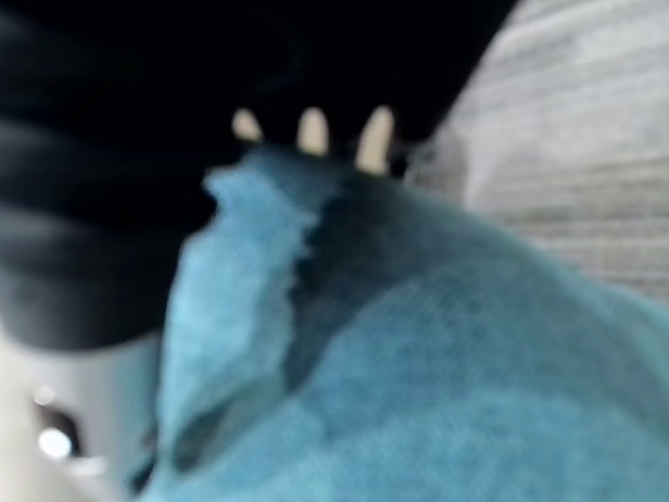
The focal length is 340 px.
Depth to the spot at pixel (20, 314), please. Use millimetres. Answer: 62 millimetres
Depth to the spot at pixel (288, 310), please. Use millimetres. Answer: 70 millimetres
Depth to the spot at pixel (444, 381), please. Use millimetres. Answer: 62 millimetres
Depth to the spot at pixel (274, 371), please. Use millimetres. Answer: 65 millimetres
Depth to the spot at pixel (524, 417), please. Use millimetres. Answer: 60 millimetres
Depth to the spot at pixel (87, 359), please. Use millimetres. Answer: 72 millimetres
